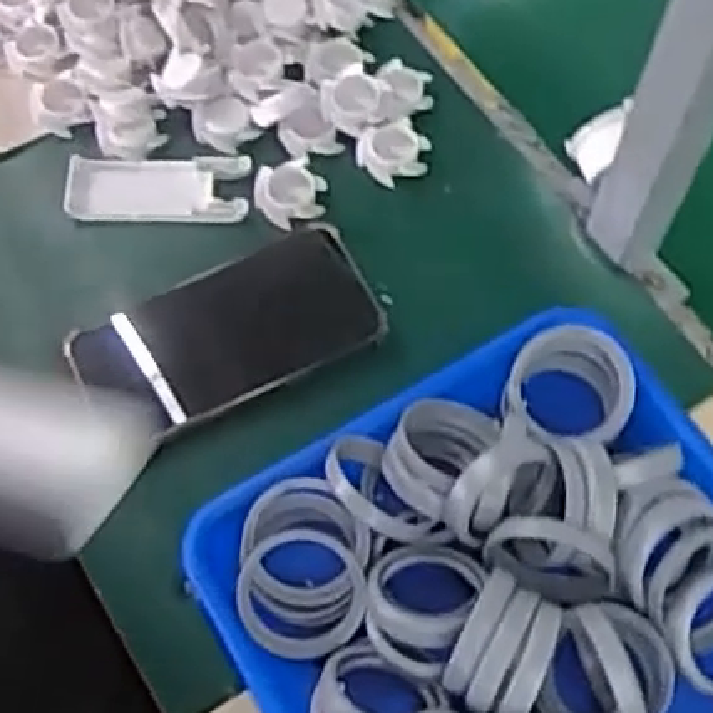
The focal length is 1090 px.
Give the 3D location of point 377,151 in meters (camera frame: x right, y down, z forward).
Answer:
(0.012, -0.122, 0.648)

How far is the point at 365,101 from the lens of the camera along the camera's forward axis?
0.654 metres

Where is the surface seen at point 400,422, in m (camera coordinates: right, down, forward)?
(0.022, 0.033, 0.548)

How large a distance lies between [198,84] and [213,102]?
0.56 inches

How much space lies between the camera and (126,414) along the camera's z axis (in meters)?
0.339

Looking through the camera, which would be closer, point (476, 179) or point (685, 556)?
point (685, 556)

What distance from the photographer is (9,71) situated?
0.691 m

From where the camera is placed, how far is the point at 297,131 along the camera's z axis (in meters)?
0.651

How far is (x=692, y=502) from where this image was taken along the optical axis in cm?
50.9

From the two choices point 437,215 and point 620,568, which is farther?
point 437,215

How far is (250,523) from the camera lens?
52.1 cm

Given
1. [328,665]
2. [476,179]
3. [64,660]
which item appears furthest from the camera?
[476,179]

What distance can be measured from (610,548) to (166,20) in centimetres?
40.6

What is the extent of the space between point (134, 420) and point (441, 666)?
0.223 m

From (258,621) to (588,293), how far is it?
259 millimetres

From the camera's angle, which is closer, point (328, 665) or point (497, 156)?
point (328, 665)

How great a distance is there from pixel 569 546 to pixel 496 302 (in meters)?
0.171

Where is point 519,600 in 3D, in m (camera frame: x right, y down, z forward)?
(0.073, 0.109, 0.488)

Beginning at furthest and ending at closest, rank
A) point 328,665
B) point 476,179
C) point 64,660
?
point 476,179 → point 64,660 → point 328,665

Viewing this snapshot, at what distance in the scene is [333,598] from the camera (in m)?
0.527

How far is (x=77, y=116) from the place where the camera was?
26.36 inches

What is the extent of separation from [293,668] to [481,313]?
9.14 inches

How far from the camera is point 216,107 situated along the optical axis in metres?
0.664
